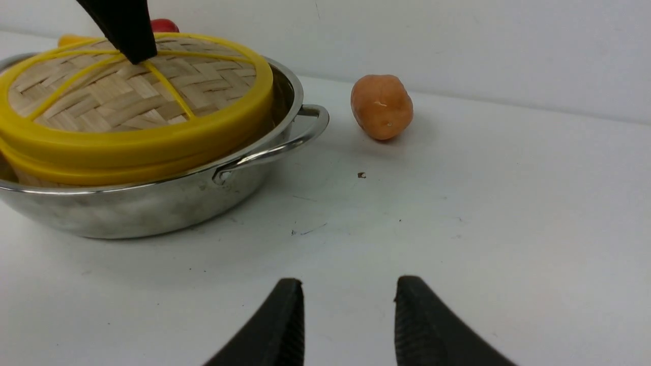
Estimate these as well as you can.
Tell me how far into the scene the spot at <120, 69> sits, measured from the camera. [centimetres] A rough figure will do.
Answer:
33 centimetres.
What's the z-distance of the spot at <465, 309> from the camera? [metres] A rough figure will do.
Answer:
0.29 metres.
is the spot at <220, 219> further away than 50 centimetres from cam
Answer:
No.
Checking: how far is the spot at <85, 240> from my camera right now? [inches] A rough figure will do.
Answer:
13 inches.
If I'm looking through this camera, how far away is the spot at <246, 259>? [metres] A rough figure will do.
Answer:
0.33 metres.
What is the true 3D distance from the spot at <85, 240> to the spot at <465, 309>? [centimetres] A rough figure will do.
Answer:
27 centimetres.
